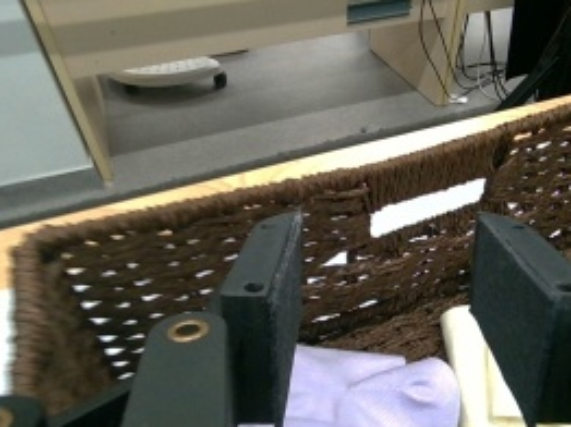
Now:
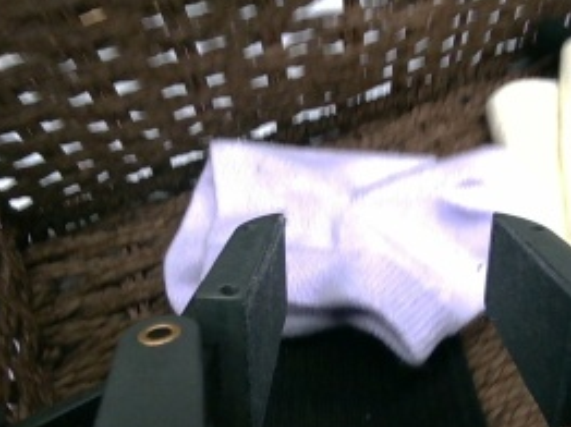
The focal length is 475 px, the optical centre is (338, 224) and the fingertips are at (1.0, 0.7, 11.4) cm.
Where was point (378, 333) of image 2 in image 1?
out of view
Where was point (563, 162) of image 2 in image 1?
[487, 364]
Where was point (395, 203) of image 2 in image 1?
[374, 393]
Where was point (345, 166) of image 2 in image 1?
[344, 364]
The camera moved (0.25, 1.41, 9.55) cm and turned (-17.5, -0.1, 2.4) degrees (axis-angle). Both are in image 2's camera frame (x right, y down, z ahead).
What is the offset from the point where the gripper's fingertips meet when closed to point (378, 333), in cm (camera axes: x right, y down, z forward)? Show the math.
In image 1: out of view, so can't triangulate
Depth: about 11.9 cm
Right of the camera = (x - centre x) * depth / focal length = (378 - 338) * 11.9 / 475 = 1.0 cm
Down from the camera = (y - centre y) * depth / focal length = (333 - 224) * 11.9 / 475 = 2.7 cm
Offset = (right, down, depth) - fingertips = (1.0, 2.7, 11.9) - (1.0, 0.7, 11.4) = (0.0, 2.0, 0.5) cm
If I closed now, would that point be between the fingertips? no
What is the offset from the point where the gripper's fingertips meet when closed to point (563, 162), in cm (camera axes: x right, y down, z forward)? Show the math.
In image 1: (487, 364)
Lens distortion: small
With the camera's turn undone = (487, 364) rotated by (17.5, 0.1, -2.4) degrees = (485, 209)
Parallax in x = 485 - 563 = -78 px
Pixels from centre = 485 - 338 = 147 px
Depth = (focal length * move right - pixels from centre * move ahead) / parallax = (475 * 0.25 - 147 * 9.55) / (-78) = (118.75 - 1403.85) / (-78) = -1285.1 / (-78) = 16.5 cm
Right of the camera = (x - centre x) * depth / focal length = (563 - 338) * 16.5 / 475 = 7.8 cm
Down from the camera = (y - centre y) * depth / focal length = (162 - 224) * 16.5 / 475 = -2.2 cm
Offset = (right, down, depth) - fingertips = (7.8, -2.2, 16.5) - (1.0, 0.7, 11.4) = (6.8, -2.9, 5.1) cm
If I closed now, would that point be between the fingertips? no
